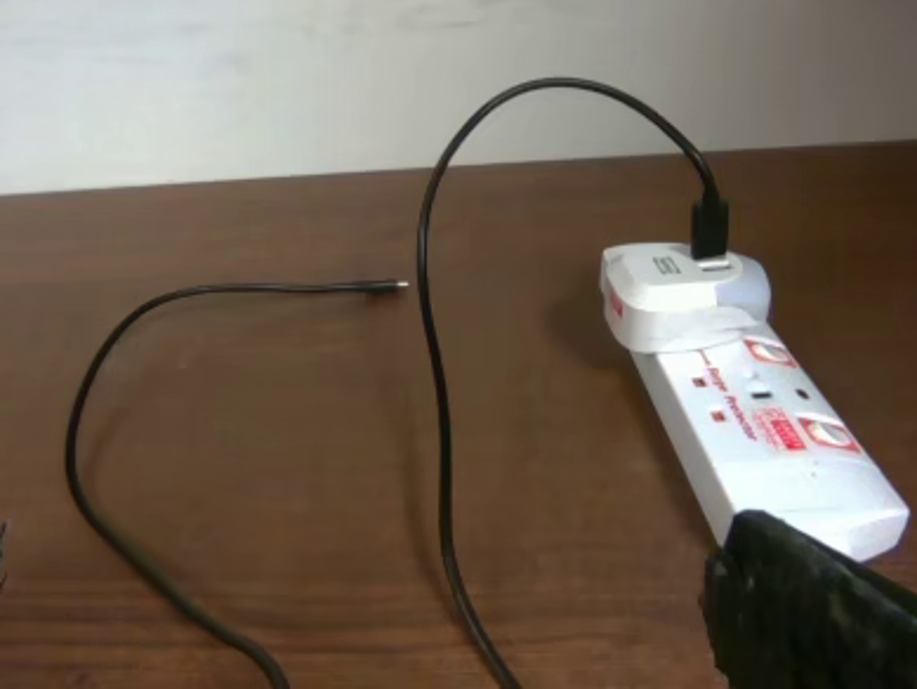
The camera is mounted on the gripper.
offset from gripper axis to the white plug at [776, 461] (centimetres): right by 15.8, down by 11.8
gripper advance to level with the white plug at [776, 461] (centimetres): 16.2
